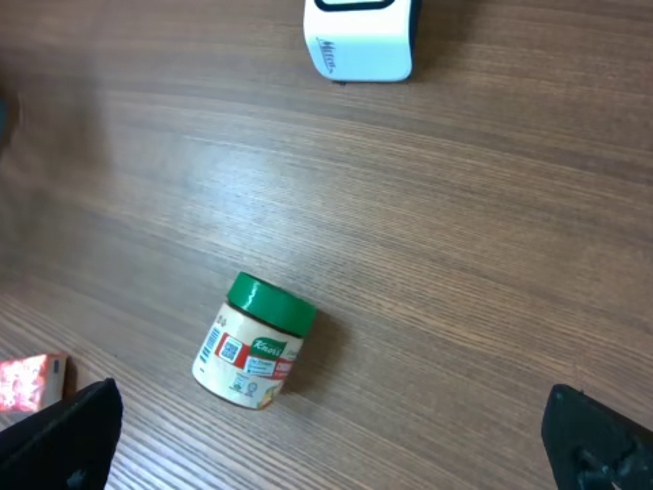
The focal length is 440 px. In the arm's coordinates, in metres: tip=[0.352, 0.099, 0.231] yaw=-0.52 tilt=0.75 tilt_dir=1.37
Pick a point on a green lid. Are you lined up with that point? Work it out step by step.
Green lid: at (272, 305)
Going straight down, the gripper lands at: (427, 381)
Gap right in the picture ≈ -0.095 m
Gap up in the picture ≈ 0.049 m
Picture right, in the arm's axes = (cos(yaw), sin(yaw)) = (cos(-0.52), sin(-0.52)) = (0.868, -0.497)
Picture up, in the arm's axes = (-sin(yaw), cos(yaw)) = (0.497, 0.868)
Move = gap right × picture right + gap up × picture up = -0.095 × (0.868, -0.497) + 0.049 × (0.497, 0.868) = (-0.058, 0.090) m
New position = tip + move = (0.352, 0.099) + (-0.058, 0.090) = (0.294, 0.189) m
Distance to move = √((-0.058)² + 0.090²) = 0.107 m
Lined up (within 0.02 m)? 0.107 ≥ 0.02, so no
